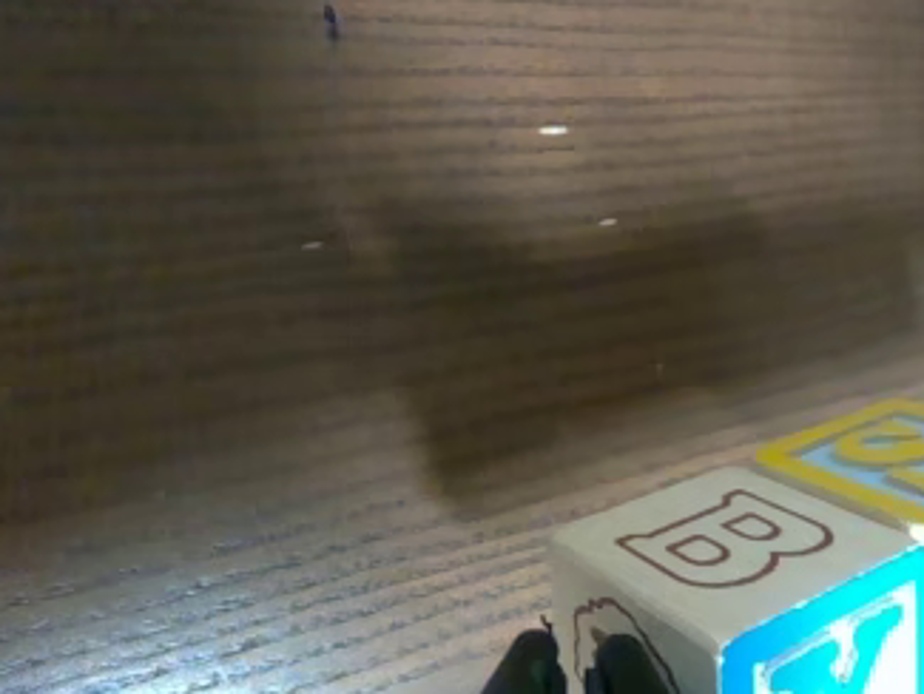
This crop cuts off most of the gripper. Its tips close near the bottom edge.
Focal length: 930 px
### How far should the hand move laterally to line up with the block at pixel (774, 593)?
right by 1.9 cm

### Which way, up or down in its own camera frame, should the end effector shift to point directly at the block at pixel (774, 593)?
up

